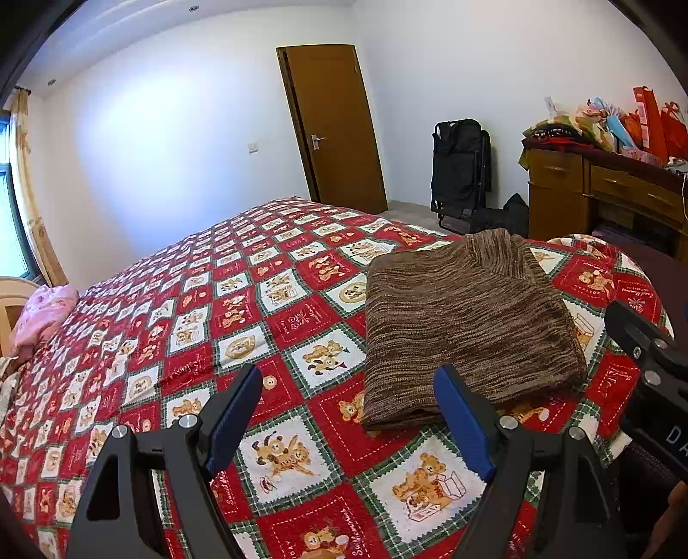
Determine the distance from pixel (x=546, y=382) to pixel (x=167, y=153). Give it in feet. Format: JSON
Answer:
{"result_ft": 8.2}
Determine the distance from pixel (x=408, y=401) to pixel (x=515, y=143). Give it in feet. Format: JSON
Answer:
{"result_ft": 6.0}
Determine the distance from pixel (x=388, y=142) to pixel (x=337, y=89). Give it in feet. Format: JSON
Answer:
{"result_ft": 2.5}
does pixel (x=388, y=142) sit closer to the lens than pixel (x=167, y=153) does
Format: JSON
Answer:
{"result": false}
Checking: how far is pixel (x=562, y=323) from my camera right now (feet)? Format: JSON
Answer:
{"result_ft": 0.7}
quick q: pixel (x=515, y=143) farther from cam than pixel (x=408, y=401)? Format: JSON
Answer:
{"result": true}
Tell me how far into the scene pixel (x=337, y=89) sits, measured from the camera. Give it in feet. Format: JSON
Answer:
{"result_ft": 6.6}
